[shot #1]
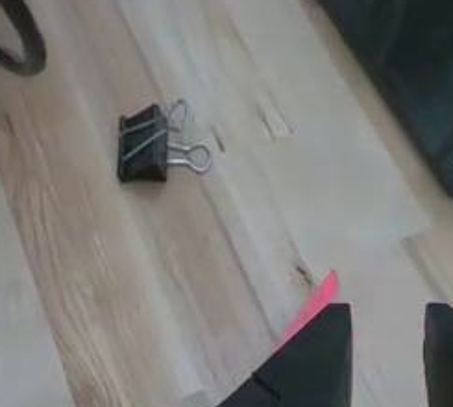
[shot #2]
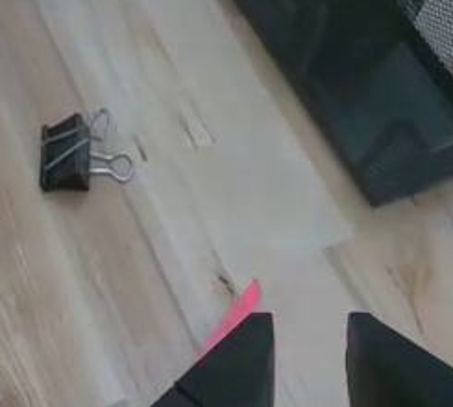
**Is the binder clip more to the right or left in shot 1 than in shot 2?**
Right.

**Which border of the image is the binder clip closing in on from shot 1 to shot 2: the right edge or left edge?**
Left edge.

